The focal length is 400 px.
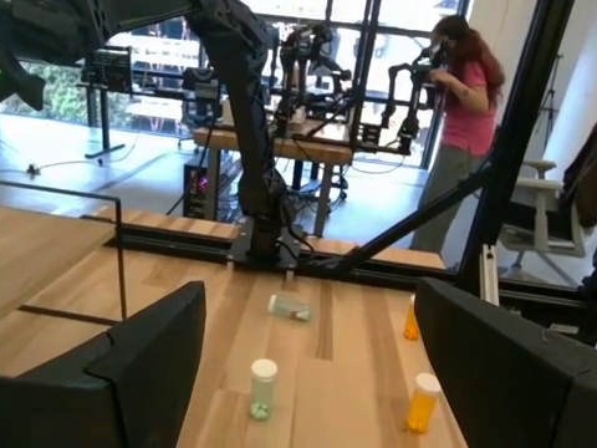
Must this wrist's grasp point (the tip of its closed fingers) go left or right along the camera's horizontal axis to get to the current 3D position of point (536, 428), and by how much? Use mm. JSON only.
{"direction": "right", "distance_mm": 35}

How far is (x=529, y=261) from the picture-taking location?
2800 mm

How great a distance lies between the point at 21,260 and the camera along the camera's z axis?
36.9 cm

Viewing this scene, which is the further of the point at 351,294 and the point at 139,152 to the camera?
the point at 139,152

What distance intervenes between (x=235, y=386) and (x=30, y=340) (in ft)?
0.867

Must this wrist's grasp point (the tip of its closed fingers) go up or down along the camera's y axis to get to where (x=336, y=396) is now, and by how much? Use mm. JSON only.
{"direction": "down", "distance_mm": 180}

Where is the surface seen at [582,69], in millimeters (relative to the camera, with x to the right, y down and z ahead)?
(2640, -1443, 3902)

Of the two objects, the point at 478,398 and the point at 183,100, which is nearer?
the point at 478,398

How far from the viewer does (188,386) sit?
8.9 cm

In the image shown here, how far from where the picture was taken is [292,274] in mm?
727

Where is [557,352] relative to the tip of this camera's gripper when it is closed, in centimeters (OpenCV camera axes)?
(3.9, 0.1, -4.3)

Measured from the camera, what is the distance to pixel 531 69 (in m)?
0.593

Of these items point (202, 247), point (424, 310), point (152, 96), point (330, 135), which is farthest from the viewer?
point (152, 96)

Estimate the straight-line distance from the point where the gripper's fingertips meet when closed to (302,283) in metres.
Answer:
0.601

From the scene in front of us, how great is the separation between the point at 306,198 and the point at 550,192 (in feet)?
4.905

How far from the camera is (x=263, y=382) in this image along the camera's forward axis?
0.401 meters

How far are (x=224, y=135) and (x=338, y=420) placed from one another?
1.759m

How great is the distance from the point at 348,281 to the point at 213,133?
4.883 feet

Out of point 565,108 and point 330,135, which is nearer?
point 330,135

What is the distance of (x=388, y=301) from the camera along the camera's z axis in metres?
0.686

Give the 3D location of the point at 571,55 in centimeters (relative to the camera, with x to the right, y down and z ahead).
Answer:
(264.9, -164.0, 407.0)

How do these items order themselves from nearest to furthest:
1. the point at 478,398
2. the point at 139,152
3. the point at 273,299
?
the point at 478,398
the point at 273,299
the point at 139,152

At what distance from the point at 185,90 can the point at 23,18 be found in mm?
3931

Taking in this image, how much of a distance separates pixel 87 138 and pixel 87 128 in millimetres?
109

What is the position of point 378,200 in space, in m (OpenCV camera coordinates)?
(0.721, -0.208, 3.719)

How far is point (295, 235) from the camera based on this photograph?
2.506ft

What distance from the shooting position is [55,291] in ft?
1.891
